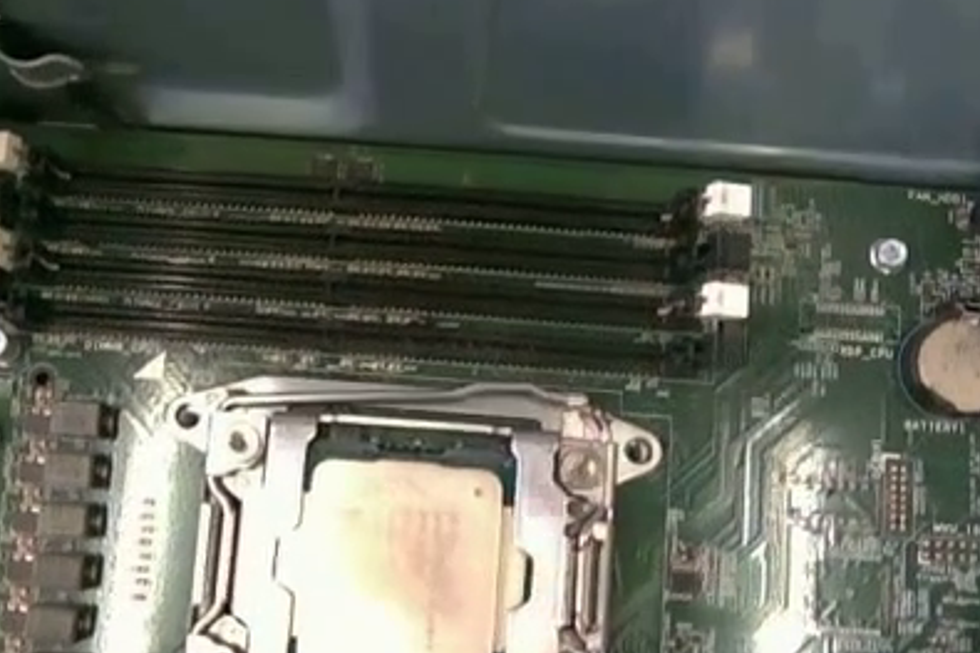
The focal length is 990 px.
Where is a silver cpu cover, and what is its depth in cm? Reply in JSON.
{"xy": [400, 594], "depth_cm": 19.3}
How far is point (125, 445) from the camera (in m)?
0.205
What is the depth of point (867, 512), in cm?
20.3
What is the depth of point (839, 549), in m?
0.202
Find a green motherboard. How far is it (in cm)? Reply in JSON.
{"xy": [852, 644], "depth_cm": 20.0}
